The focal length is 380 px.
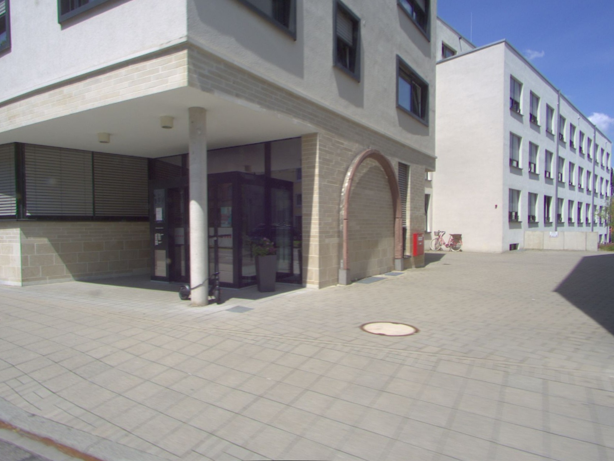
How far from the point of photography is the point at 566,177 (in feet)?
102

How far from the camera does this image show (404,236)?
13.1 meters

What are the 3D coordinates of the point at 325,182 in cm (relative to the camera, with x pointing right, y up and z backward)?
(42, 103, -851)

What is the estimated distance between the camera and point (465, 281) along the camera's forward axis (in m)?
10.2

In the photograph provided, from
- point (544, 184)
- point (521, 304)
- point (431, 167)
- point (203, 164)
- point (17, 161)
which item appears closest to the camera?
point (203, 164)

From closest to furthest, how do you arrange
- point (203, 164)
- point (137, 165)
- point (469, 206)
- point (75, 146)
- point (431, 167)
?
point (203, 164) < point (75, 146) < point (137, 165) < point (431, 167) < point (469, 206)

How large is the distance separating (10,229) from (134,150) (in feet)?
11.6

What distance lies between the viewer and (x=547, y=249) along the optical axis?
72.5 feet

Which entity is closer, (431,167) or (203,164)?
(203,164)

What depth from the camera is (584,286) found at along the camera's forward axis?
936 cm

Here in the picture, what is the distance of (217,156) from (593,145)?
41.7 m

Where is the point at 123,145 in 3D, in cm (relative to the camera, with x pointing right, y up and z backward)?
(-467, 208, -935)

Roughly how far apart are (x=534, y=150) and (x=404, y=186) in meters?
17.3

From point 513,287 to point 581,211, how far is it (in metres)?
33.9

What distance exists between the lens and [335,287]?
8.49 metres

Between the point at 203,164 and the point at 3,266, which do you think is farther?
the point at 3,266

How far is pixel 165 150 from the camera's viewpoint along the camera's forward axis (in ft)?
32.7

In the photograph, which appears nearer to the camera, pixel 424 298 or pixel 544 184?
pixel 424 298

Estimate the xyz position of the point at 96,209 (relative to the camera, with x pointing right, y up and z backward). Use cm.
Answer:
(-574, 55, -994)

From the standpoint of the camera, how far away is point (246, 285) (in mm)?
8304

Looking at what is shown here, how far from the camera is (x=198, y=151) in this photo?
21.0 ft

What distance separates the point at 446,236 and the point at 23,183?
20767 millimetres

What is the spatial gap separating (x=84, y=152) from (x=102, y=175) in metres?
0.70
